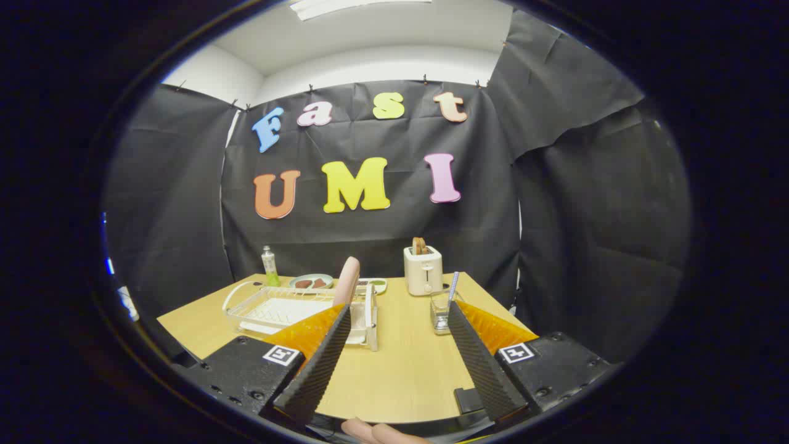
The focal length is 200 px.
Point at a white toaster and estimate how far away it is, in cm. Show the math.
Location: (422, 272)
Edges: (405, 271), (441, 269)
Size in pixels = sqrt((441 - 405)**2 + (271 - 269)**2) = 36 px
Real size ~ 13.0 cm
Distance = focal length * real size / size in pixels = 200 * 13.0 / 36 = 72.2 cm
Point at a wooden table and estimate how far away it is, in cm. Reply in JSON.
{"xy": [400, 370], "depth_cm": 28.4}
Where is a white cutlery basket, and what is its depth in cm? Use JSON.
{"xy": [371, 320], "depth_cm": 38.5}
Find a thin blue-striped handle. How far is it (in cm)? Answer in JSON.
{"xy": [453, 285], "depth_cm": 51.3}
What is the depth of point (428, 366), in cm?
29.2
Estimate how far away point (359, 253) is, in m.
1.007
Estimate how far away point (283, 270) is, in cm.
97.1
